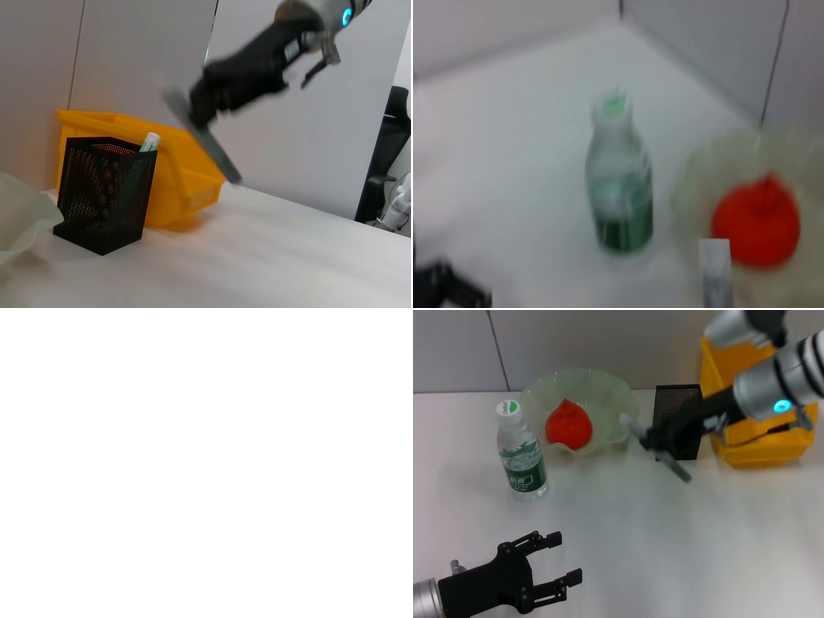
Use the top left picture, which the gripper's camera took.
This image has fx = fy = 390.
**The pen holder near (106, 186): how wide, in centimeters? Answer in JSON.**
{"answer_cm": 9.8}

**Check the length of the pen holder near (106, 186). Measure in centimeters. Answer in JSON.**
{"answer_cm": 13.8}

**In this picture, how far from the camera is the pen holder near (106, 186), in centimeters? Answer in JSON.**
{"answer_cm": 40.0}

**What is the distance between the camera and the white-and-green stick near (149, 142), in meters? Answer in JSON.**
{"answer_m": 0.441}

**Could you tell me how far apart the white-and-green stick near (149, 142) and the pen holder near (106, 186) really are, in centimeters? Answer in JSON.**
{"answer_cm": 7.3}

